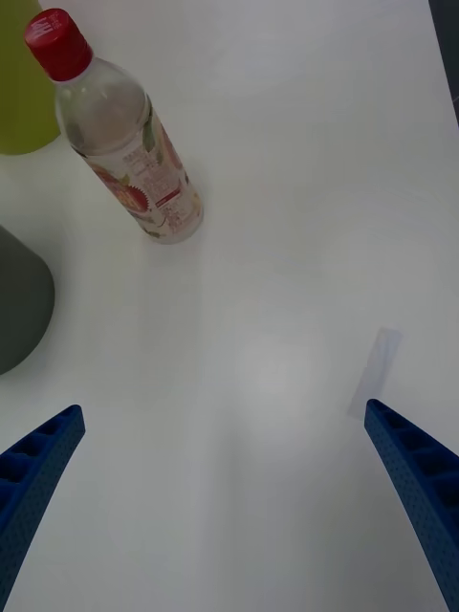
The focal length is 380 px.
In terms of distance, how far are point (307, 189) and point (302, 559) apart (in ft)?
1.079

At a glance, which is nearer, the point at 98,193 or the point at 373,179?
the point at 373,179

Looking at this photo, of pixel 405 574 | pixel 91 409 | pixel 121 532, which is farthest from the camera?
pixel 91 409

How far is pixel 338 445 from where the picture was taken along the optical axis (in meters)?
0.308

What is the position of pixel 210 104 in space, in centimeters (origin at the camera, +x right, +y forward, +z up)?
(-2.0, 43.9, 23.9)

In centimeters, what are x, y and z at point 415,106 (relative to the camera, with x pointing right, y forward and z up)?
(19.2, 38.2, 20.7)

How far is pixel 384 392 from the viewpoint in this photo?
0.313 m

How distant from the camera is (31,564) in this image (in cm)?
33.3

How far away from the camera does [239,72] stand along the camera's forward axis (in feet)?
1.457

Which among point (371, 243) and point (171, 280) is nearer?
point (371, 243)

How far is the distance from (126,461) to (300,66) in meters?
0.460

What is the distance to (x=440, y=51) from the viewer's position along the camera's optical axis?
0.394 meters

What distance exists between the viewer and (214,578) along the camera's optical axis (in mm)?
299

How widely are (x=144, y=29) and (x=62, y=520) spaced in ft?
1.948

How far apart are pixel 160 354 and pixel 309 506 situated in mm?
185

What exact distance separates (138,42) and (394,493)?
59.5 centimetres

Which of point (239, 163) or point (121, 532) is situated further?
point (239, 163)

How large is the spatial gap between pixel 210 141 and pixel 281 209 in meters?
0.124

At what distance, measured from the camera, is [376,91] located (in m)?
0.397

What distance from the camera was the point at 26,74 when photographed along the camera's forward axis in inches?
15.92

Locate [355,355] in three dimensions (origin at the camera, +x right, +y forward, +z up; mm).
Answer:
(110, 325, -41)

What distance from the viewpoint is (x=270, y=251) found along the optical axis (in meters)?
0.369

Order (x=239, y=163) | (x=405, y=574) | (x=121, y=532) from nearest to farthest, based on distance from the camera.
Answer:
(x=405, y=574) < (x=121, y=532) < (x=239, y=163)
